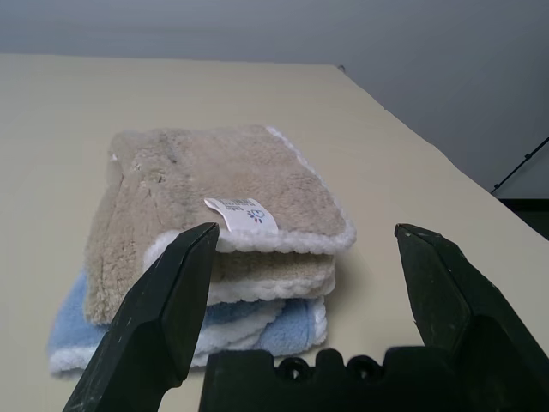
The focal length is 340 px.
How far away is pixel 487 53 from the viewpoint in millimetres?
1128

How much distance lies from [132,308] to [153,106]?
0.520 m

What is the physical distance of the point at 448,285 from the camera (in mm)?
89

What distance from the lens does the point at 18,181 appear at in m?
0.319

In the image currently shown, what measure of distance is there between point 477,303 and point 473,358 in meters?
0.014

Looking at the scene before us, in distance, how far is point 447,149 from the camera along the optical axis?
4.330 ft

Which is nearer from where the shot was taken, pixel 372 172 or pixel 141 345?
pixel 141 345

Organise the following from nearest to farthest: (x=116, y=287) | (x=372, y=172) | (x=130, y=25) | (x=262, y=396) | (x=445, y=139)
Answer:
(x=262, y=396) → (x=116, y=287) → (x=372, y=172) → (x=130, y=25) → (x=445, y=139)

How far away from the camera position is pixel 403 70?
3.603 ft

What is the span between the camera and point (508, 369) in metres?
0.072

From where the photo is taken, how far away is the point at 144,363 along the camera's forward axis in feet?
0.258

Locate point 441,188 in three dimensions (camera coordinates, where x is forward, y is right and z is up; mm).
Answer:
(351, 178, 19)

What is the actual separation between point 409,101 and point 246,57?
0.590 m

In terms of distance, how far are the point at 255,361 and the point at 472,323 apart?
5.2 cm

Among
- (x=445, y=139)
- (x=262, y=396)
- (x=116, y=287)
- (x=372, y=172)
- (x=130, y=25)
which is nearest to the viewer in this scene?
(x=262, y=396)

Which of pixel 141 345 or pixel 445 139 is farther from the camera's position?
pixel 445 139

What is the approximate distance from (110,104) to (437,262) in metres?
0.567

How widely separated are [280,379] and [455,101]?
1.380 meters

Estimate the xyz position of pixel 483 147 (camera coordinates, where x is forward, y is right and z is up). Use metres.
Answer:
(1.347, 0.854, 0.238)

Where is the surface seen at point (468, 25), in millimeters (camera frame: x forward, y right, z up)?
(1058, 626, 571)

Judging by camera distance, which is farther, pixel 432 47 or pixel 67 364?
pixel 432 47

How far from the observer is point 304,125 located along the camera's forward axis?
0.501m

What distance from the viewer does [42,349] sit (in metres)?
0.174
